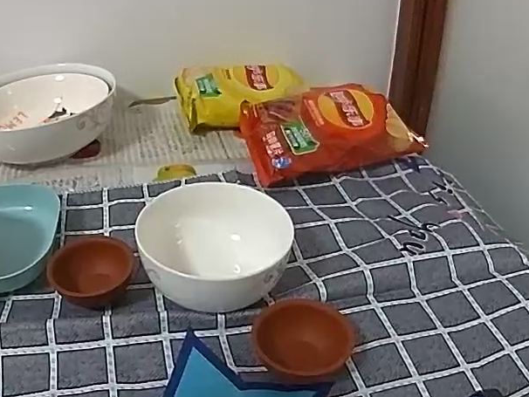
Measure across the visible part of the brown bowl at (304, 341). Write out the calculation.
True size ~ 6.9 cm
Edges: (264, 309), (339, 369)
Size in pixels = sqrt((339 - 264)**2 + (369 - 309)**2) = 96 px
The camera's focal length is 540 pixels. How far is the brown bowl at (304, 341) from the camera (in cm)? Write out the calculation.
Distance from the camera = focal length * true size / size in pixels = 540 * 6.9 / 96 = 38.8 cm
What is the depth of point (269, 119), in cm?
56.3
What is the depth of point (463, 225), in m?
0.484
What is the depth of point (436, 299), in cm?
43.1
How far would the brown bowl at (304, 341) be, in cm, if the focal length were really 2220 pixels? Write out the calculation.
Distance from the camera = focal length * true size / size in pixels = 2220 * 6.9 / 96 = 159.6 cm
